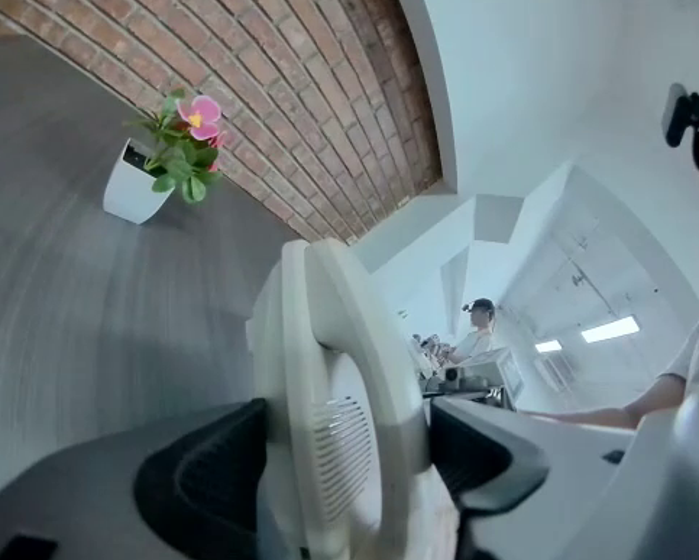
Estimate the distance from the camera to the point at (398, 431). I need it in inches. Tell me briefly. Roughly 3.1 in.
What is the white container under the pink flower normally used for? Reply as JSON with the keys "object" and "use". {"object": "plant pot", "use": "holding a plant, real or artificial, for display"}
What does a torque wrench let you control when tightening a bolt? How much torque is applied
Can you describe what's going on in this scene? A wide-angle, tilted view shows a dark gripper around a pale plastic object with a looped handle and a ribbed patch. A small potted plant sits on a grey surface beside a brick-patterned wall. On the other side is a bright white room with ceiling lights and a person in a dark cap near some equipment.
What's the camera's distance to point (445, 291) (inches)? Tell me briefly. Estimated at 93.0 in.
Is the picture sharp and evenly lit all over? No, the image is somewhat soft, with a bright, washed-out right side and a darker grey surface on the left.
